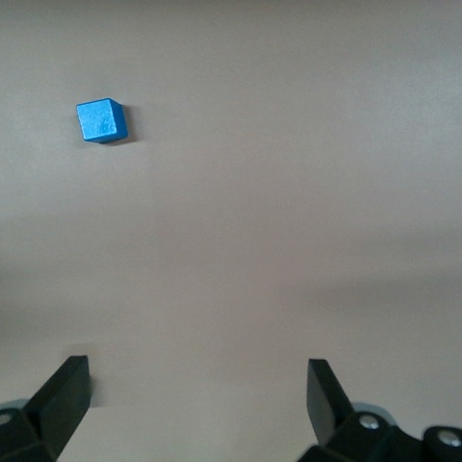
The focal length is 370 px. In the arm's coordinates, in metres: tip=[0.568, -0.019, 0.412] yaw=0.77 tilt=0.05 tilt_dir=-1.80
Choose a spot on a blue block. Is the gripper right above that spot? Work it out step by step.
Blue block: at (101, 117)
Going straight down, the gripper lands at: (228, 233)
Gap right in the image ≈ -0.168 m
Gap up in the image ≈ 0.166 m
Image right, in the arm's axes = (cos(yaw), sin(yaw)) = (cos(0.77), sin(0.77)) = (0.718, 0.696)
Image up, in the arm's axes = (-sin(yaw), cos(yaw)) = (-0.696, 0.718)
Move = gap right × image right + gap up × image up = -0.168 × (0.718, 0.696) + 0.166 × (-0.696, 0.718) = (-0.236, 0.002) m
Goal = tip + move = (0.568, -0.019) + (-0.236, 0.002) = (0.332, -0.017) m
Length of the move = √((-0.236)² + 0.002²) = 0.236 m
Lined up (within 0.02 m)? 0.236 ≥ 0.02, so no
